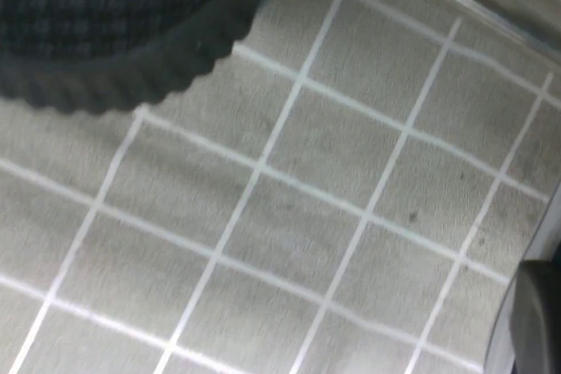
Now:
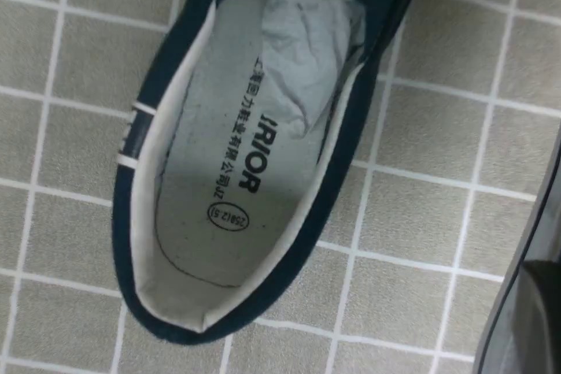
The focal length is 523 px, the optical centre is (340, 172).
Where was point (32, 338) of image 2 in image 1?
out of view
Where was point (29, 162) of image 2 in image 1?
out of view
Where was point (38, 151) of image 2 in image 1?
out of view
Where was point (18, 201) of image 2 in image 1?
out of view
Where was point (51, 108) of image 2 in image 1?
out of view
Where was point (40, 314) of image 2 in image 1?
out of view
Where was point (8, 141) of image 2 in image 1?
out of view
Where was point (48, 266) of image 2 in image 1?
out of view
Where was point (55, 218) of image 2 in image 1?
out of view
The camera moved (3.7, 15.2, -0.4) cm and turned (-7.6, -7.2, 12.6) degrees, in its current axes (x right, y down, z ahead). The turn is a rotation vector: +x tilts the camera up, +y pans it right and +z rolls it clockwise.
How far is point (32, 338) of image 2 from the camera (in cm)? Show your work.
Match in image 1: out of view, so can't triangulate
Estimated depth: about 23.1 cm
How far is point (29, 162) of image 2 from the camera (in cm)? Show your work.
Match in image 1: out of view, so can't triangulate
Estimated depth: about 22.0 cm
